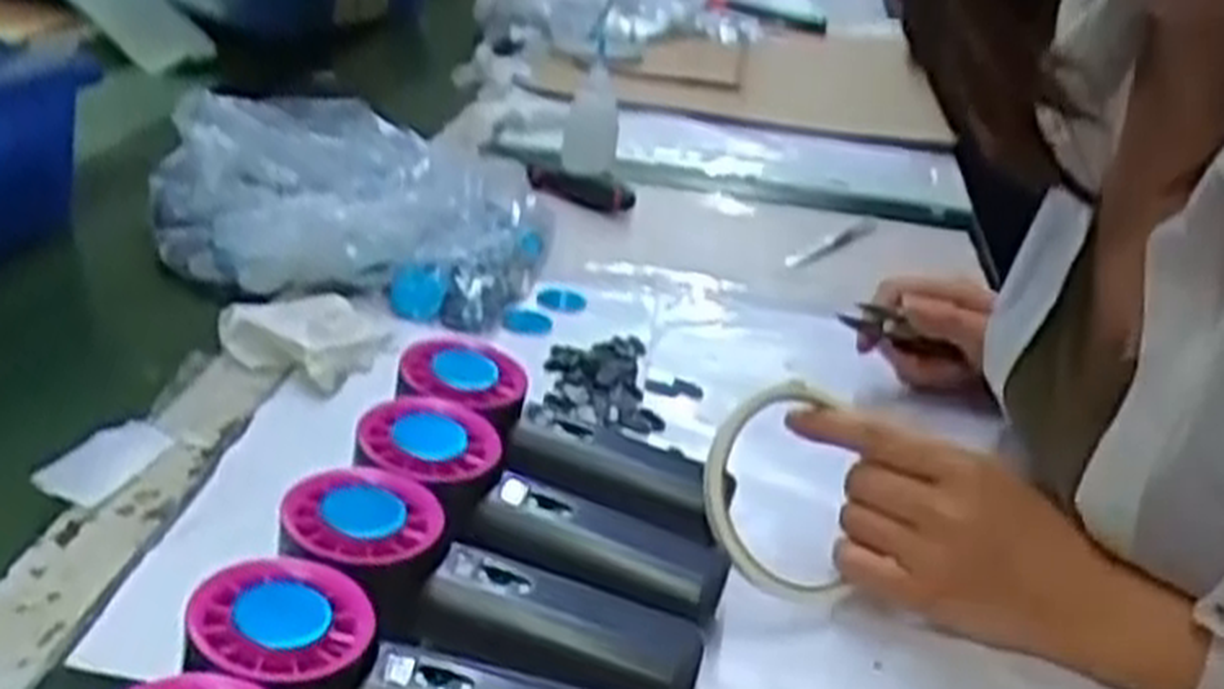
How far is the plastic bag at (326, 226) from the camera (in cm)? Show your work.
Edge pixels: (150, 174), (549, 242)
Real size ≈ 24.7 cm
Size in the image = √((549 - 150)² + (242 - 174)²) = 405 px
Focal length ≈ 1270 px
Distance from the camera = focal length × real size / size in the image = 1270 × 24.7 / 405 = 77.5 cm
